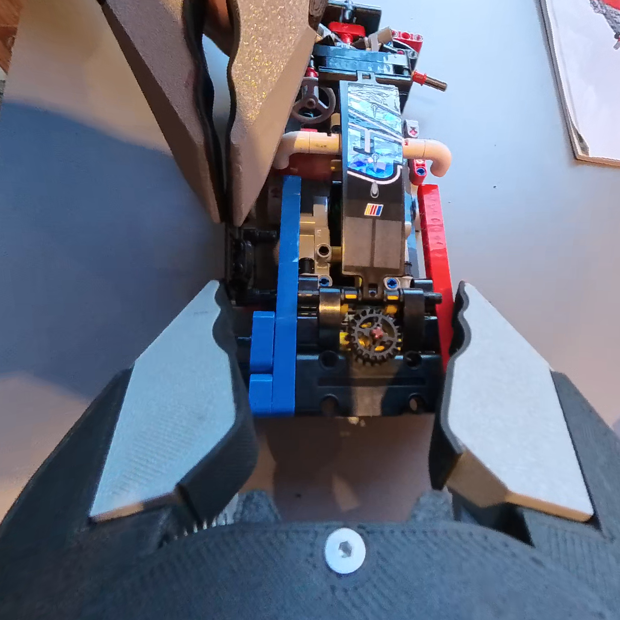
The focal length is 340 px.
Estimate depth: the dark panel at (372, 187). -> 12.9 centimeters
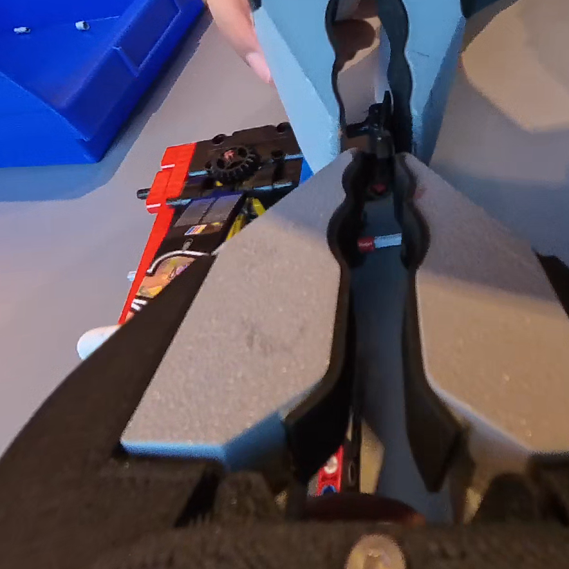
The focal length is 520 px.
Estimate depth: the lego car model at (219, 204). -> 20.1 centimeters
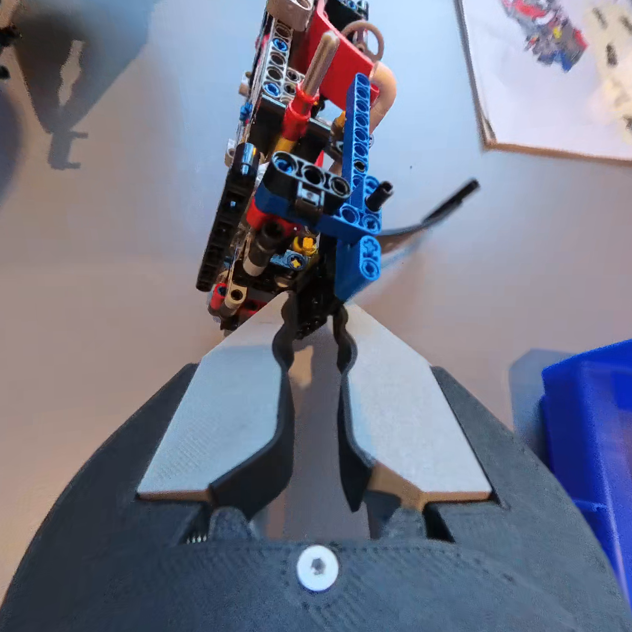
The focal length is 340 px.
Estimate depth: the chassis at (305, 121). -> 11.4 centimeters
